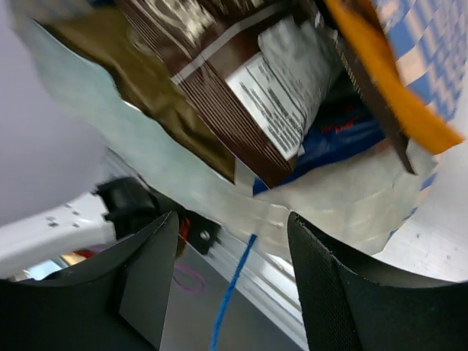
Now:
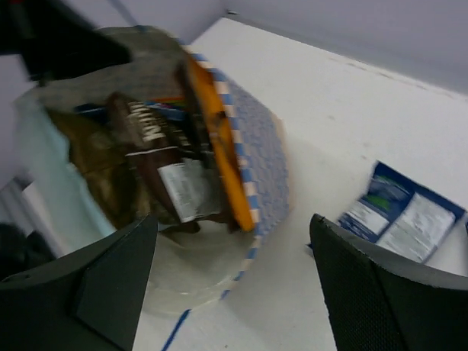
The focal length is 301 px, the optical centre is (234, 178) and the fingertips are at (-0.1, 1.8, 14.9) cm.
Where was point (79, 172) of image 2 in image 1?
[142, 111]
